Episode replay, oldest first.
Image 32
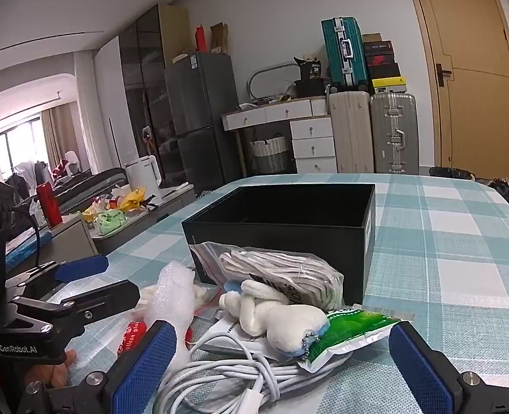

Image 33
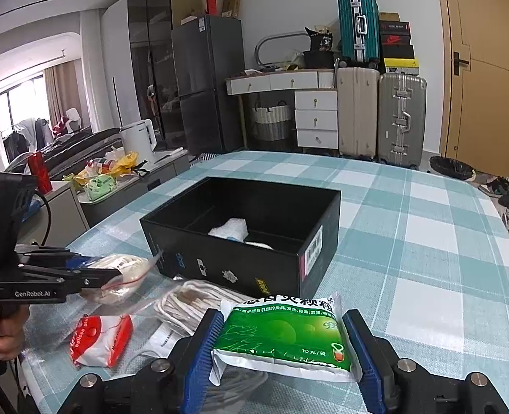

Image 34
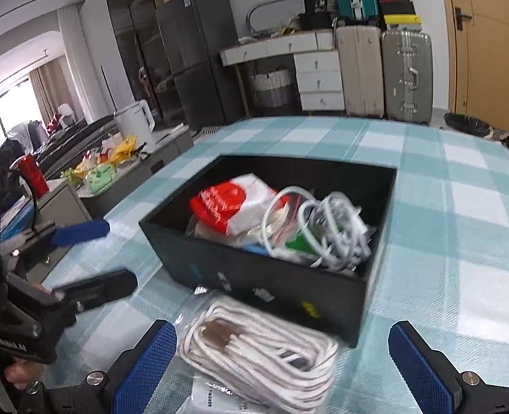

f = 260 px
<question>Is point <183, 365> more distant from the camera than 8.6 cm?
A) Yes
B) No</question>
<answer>A</answer>
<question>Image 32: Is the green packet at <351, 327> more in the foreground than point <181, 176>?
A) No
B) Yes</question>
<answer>B</answer>
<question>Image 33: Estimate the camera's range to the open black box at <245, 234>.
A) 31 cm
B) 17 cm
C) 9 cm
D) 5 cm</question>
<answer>A</answer>
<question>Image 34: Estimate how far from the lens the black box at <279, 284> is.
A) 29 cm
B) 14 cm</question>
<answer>B</answer>
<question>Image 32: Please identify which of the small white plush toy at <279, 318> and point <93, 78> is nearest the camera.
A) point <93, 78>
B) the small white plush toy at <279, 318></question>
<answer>B</answer>
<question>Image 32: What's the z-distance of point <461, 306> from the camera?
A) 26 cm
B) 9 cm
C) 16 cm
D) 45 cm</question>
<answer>C</answer>
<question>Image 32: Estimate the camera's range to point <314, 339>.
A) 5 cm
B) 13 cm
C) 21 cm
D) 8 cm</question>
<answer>B</answer>
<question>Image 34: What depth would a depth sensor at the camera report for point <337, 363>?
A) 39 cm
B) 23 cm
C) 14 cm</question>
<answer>C</answer>
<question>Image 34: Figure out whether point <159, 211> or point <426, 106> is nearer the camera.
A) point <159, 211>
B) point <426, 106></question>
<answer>A</answer>
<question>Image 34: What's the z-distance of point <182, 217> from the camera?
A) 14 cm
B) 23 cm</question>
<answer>B</answer>
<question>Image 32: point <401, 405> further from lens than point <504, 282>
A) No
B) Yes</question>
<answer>A</answer>
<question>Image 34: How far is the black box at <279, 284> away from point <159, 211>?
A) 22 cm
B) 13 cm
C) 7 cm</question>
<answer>B</answer>
